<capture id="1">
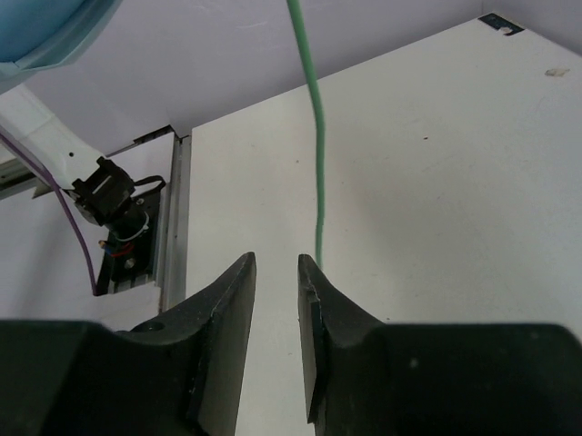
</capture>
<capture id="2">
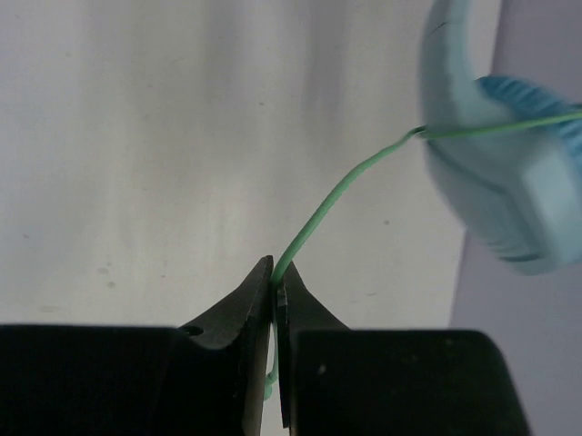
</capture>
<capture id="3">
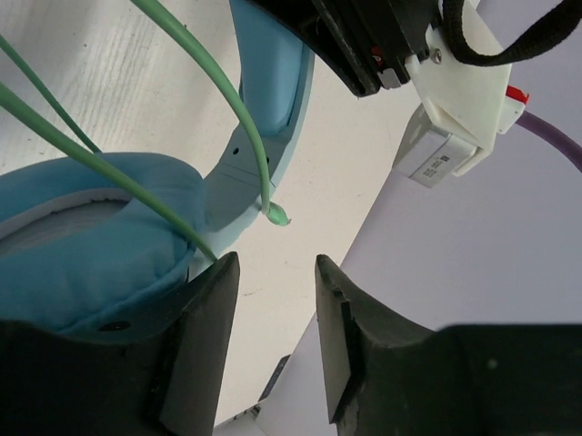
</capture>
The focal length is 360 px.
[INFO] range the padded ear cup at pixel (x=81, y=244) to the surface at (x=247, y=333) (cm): 44.9
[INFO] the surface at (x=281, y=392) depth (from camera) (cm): 71.3
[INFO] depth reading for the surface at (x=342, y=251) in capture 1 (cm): 47.2
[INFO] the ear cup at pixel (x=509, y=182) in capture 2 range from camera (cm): 17.4
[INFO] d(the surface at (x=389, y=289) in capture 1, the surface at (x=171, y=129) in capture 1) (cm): 65.7
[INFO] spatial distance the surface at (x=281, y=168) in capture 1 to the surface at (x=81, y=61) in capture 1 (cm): 46.9
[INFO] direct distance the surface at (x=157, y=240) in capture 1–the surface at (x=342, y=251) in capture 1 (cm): 31.9
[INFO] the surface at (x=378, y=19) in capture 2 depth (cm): 46.4
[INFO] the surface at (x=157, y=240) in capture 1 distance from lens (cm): 59.6
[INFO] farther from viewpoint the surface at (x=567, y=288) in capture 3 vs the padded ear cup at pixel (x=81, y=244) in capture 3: surface at (x=567, y=288) in capture 3
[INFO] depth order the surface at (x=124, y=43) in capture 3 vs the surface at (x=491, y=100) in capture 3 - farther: surface at (x=124, y=43) in capture 3
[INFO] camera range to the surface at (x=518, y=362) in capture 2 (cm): 58.9
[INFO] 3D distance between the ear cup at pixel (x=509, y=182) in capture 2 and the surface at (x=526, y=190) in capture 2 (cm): 0.9
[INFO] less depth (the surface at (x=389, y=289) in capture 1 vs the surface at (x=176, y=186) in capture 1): surface at (x=389, y=289) in capture 1
